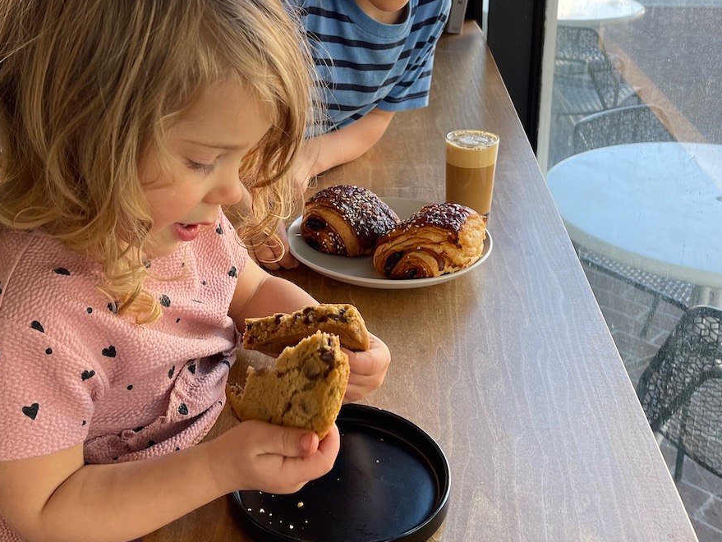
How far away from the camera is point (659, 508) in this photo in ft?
2.72

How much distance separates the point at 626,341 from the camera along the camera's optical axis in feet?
5.55

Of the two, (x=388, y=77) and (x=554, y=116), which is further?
(x=554, y=116)

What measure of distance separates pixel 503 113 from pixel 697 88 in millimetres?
594

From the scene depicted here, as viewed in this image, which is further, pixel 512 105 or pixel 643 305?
pixel 512 105

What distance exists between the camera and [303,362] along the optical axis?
2.52 feet

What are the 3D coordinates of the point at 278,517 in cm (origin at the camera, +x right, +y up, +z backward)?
(-7, -22, -81)

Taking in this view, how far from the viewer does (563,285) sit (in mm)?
1210

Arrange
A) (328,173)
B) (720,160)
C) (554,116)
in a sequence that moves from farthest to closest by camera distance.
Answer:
(554,116)
(328,173)
(720,160)

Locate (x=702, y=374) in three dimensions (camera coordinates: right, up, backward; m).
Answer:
(0.51, -0.15, -1.39)

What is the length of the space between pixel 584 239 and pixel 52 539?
50.7 inches

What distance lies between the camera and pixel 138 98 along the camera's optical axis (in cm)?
71

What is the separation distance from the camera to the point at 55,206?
754 millimetres

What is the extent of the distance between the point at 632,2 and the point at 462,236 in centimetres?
89

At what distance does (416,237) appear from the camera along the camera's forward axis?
1186mm

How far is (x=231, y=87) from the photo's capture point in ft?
2.46

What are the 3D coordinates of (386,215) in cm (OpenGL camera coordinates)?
(4, 8, -128)

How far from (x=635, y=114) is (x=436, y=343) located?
90 centimetres

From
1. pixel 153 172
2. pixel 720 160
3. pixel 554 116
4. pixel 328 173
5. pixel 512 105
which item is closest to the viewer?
pixel 153 172

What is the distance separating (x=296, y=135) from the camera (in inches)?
34.0

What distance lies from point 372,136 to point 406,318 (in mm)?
628

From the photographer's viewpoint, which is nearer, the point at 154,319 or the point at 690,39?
the point at 154,319

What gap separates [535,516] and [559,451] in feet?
0.32
